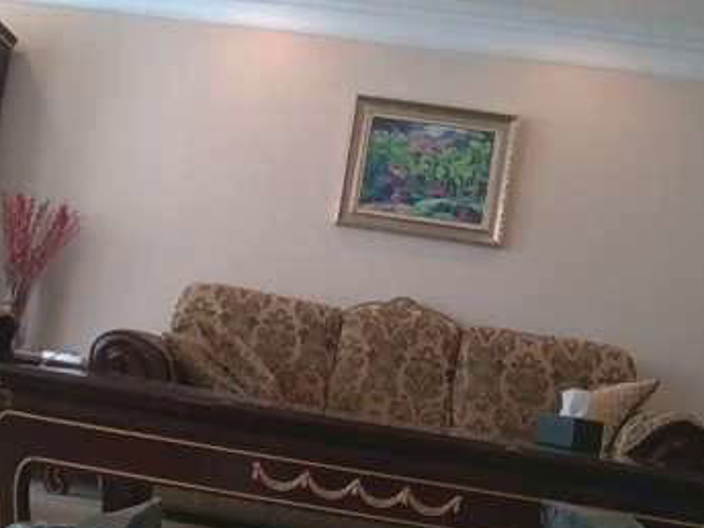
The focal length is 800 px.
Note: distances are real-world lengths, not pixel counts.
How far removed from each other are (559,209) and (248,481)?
8.611 feet

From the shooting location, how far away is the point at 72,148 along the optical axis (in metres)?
4.047

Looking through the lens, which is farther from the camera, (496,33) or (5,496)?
(496,33)

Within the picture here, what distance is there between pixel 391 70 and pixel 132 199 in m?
1.438

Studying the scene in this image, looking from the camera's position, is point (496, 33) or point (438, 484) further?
point (496, 33)

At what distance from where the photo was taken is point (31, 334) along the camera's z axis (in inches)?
150.94

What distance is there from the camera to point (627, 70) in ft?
13.223

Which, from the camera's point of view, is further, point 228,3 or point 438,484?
point 228,3

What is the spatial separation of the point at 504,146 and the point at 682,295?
1.095m

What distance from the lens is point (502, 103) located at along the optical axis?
4.019 meters

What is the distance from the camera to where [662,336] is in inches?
149.39

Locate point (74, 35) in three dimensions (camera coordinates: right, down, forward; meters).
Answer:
(-1.425, -1.168, 4.151)

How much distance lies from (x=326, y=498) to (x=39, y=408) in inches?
26.44

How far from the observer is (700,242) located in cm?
386.8

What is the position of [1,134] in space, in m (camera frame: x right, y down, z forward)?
(-1.793, -0.663, 4.070)

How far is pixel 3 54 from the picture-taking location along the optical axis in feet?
13.231

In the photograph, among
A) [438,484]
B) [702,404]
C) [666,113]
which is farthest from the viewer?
[666,113]

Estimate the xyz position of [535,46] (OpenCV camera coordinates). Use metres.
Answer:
(0.891, -1.060, 4.062)

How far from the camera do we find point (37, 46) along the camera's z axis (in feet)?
13.609

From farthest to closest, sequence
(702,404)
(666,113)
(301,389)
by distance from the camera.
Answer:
(666,113)
(702,404)
(301,389)

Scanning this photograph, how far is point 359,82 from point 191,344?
5.574 feet

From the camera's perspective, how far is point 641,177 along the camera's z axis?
12.902 feet

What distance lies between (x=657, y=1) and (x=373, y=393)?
2.219m
